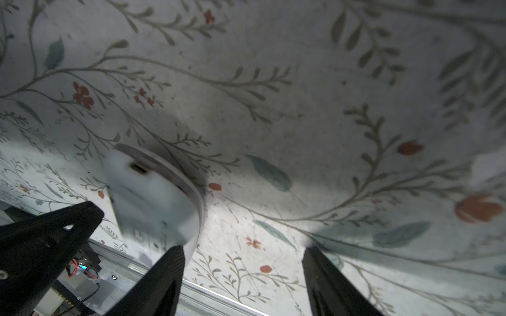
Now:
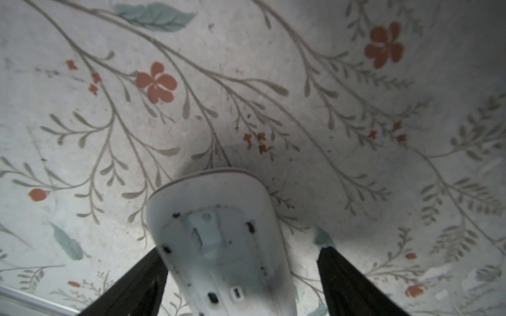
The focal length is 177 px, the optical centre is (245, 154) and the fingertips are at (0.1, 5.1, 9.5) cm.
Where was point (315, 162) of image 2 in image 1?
[189, 87]
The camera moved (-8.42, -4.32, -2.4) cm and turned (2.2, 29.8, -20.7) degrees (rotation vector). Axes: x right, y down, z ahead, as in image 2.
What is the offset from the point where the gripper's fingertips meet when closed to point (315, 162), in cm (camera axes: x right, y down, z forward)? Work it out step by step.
In image 1: (189, 87)
Lens distortion: small
Corrected for the turn = (189, 87) rotated by (-2.2, -29.8, 20.7) degrees = (101, 34)
Disparity in x = 101 - 315 = -214 px
Pixels from centre = 101 - 245 = -144 px
Depth = (focal length × move right - pixels from centre × move ahead) / disparity = (177 × (-8.42) - (-144) × (-2.4)) / (-214) = (-1490.34 - 345.6) / (-214) = -1835.94 / (-214) = 8.6 cm
Right of the camera = (x - centre x) × depth / focal length = (315 - 245) × 8.6 / 177 = 3.4 cm
Down from the camera = (y - centre y) × depth / focal length = (162 - 154) × 8.6 / 177 = 0.4 cm
Offset = (right, down, depth) - fingertips = (3.4, 0.4, 8.6) - (0.1, 5.1, 9.5) = (3.3, -4.7, -0.9) cm
If I closed now, would that point be between the fingertips? no
